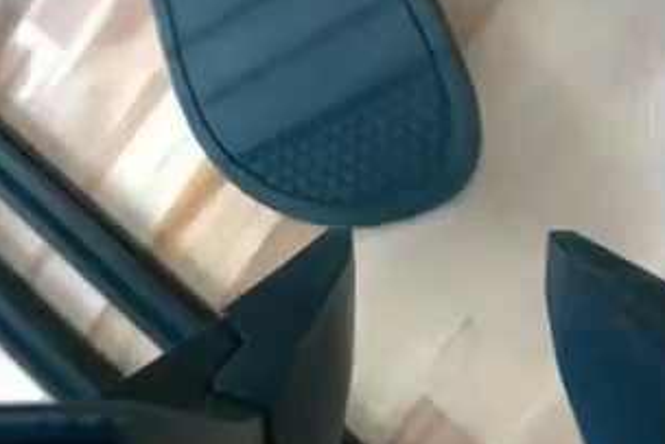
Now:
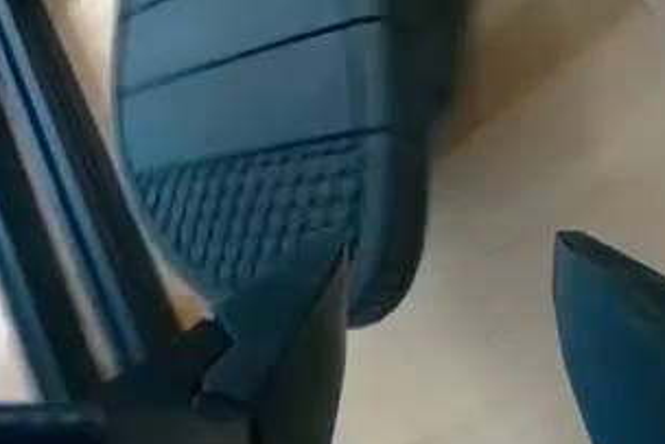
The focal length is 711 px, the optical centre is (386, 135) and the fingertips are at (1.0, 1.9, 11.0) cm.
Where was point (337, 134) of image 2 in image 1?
[414, 62]
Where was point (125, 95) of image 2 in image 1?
[204, 105]
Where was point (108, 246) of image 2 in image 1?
[138, 272]
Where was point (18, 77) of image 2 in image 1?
out of view
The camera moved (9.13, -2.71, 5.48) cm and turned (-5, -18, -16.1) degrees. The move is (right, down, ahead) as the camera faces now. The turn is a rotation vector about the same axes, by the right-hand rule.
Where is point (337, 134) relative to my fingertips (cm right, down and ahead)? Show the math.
Same point in image 1: (414, 62)
Lens distortion: small
Without the rotation = (414, 62) rotated by (5, 18, 16.1) degrees = (678, 36)
Disparity in x = 678 - 337 = 341 px
Pixels from centre = 678 - 386 = 292 px
Depth = (focal length * move right - pixels from centre * move ahead) / disparity = (711 * 9.13 - 292 * 5.48) / 341 = (6491.43 - 1600.16) / 341 = 4891.27 / 341 = 14.3 cm
Right of the camera = (x - centre x) * depth / focal length = (337 - 386) * 14.3 / 711 = -1.0 cm
Down from the camera = (y - centre y) * depth / focal length = (134 - 135) * 14.3 / 711 = 0.0 cm
Offset = (right, down, depth) - fingertips = (-1.0, 0.0, 14.3) - (1.0, 1.9, 11.0) = (-2.0, -1.9, 3.3) cm
If I closed now, would that point be between the fingertips? no
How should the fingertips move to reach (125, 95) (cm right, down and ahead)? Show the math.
Same point in image 1: (204, 105)
Lens distortion: small
Without the rotation = (204, 105) rotated by (5, 18, 16.1) degrees = (452, 27)
Disparity in x = 452 - 125 = 327 px
Pixels from centre = 452 - 386 = 66 px
Depth = (focal length * move right - pixels from centre * move ahead) / disparity = (711 * 9.13 - 66 * 5.48) / 327 = (6491.43 - 361.68) / 327 = 6129.75 / 327 = 18.7 cm
Right of the camera = (x - centre x) * depth / focal length = (125 - 386) * 18.7 / 711 = -6.9 cm
Down from the camera = (y - centre y) * depth / focal length = (95 - 135) * 18.7 / 711 = -1.1 cm
Offset = (right, down, depth) - fingertips = (-6.9, -1.1, 18.7) - (1.0, 1.9, 11.0) = (-7.9, -3.0, 7.7) cm
If I closed now, would that point be between the fingertips? no
